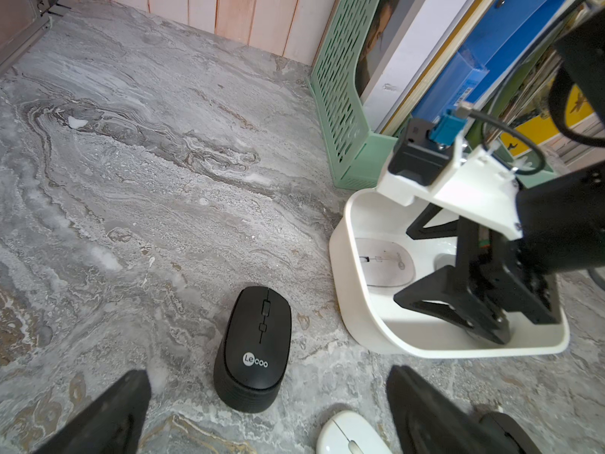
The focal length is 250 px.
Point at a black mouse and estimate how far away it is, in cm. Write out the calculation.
Pixel: (250, 363)
Endpoints: (222, 339), (287, 359)
Span in the image = sqrt((287 - 222)^2 + (359 - 339)^2) = 68 px
True span: about 5.5 cm
Depth = focal length * true span / span in the image = 250 * 5.5 / 68 = 20.2 cm
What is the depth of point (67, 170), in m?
0.270
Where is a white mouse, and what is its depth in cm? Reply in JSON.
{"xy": [348, 436], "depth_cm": 20.2}
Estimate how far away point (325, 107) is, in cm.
41.0
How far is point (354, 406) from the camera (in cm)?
22.9
